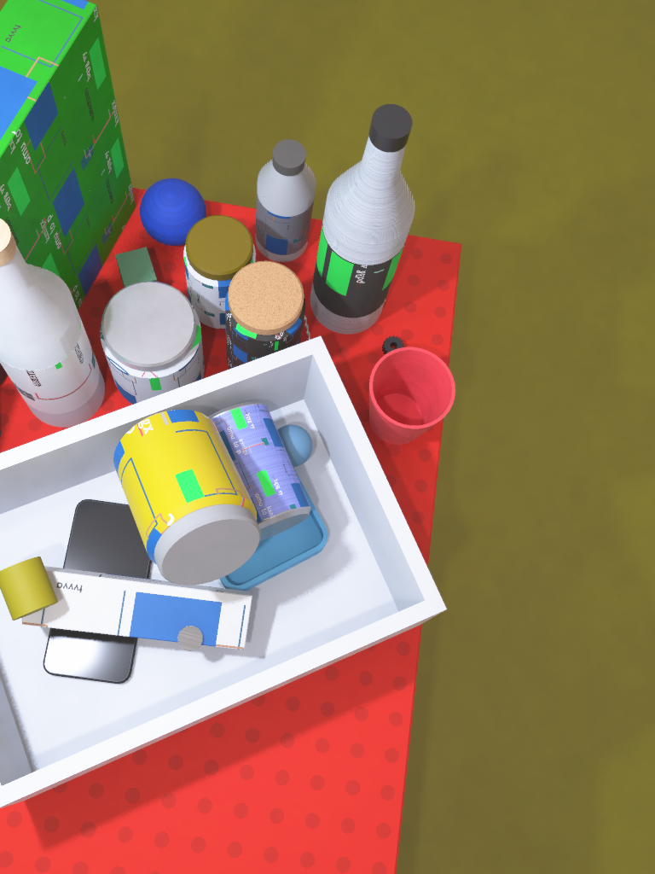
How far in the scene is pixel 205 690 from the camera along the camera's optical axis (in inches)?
33.12

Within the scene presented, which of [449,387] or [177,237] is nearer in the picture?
[449,387]

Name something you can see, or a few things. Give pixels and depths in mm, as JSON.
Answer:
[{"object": "gear", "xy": [391, 342], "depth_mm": 953}]

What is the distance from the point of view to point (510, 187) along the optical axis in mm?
1801

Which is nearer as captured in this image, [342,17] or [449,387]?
[449,387]

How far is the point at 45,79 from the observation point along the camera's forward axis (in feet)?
2.24

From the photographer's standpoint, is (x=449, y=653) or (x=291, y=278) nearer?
(x=291, y=278)

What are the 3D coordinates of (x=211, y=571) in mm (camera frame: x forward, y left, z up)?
(735, 91, -105)

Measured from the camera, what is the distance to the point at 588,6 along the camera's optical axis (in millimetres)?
1951

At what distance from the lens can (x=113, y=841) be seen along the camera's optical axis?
80.0 centimetres

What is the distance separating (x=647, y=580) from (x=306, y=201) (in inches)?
40.12

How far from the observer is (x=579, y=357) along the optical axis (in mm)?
1706

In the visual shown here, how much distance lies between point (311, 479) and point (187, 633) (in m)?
0.20

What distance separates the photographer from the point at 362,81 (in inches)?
72.53

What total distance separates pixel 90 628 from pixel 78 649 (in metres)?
0.06

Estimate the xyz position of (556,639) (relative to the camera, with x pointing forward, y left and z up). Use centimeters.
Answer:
(154.7, -37.9, -33.5)

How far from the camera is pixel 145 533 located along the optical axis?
27.92 inches

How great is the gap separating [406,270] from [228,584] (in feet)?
1.25
